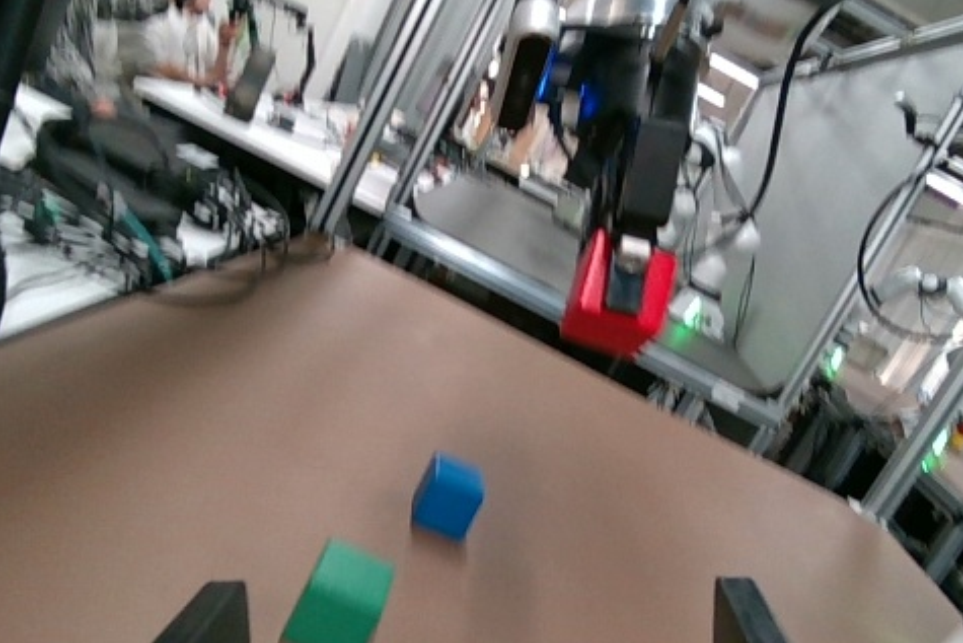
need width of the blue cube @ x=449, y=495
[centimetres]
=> 5.6
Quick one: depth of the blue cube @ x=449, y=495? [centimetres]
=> 67.7
